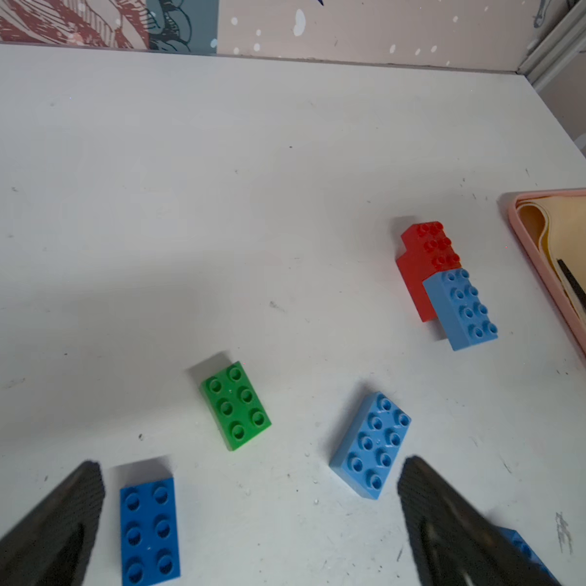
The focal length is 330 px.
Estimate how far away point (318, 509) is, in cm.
23.1
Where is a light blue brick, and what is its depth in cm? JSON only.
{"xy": [371, 445], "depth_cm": 23.4}
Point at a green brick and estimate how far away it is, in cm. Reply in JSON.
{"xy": [235, 406], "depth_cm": 22.8}
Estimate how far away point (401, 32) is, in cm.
49.5
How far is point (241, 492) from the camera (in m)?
0.23
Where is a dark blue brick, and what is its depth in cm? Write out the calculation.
Pixel: (149, 531)
Edges: (120, 533), (176, 530)
Size in the image = sqrt((176 - 120)^2 + (533 - 530)^2) = 56 px
True size ≈ 3.1 cm
Depth = focal length * true size / size in the image = 330 * 3.1 / 56 = 18.3 cm
